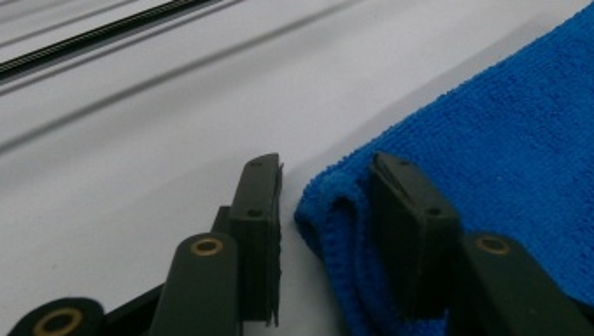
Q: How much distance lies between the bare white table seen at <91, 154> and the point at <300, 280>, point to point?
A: 7.0 cm
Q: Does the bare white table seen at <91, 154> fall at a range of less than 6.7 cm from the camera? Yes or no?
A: no
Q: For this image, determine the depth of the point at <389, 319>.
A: 8.0 cm
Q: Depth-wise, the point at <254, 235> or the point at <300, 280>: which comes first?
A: the point at <254, 235>
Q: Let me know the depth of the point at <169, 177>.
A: 11.0 cm
